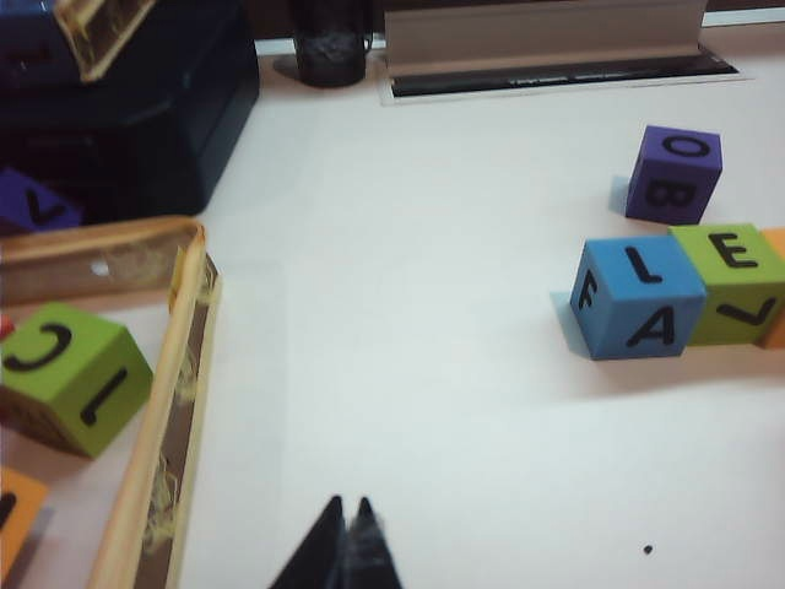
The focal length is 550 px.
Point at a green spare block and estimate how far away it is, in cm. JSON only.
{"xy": [75, 379], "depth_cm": 25.6}
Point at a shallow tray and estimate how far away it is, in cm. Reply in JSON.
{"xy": [185, 405], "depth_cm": 28.5}
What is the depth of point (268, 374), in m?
0.32
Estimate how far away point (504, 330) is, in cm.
34.1
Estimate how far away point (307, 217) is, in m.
0.43
